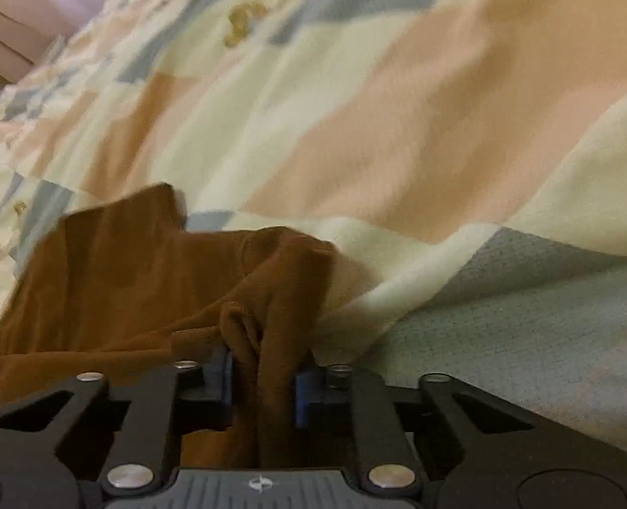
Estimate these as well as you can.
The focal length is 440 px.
- foreground pick, the point at [283, 106] vs the point at [43, 35]: point at [283, 106]
- far object the point at [36, 318] vs the point at [311, 381]: point at [36, 318]
- the point at [604, 105] z-depth (metres): 0.12
- the point at [614, 150] range from camera (metres): 0.12
- Euclidean distance the point at [36, 318] to the point at [614, 150] (metres): 0.37
- measured depth of the point at [96, 140] (metres): 0.38
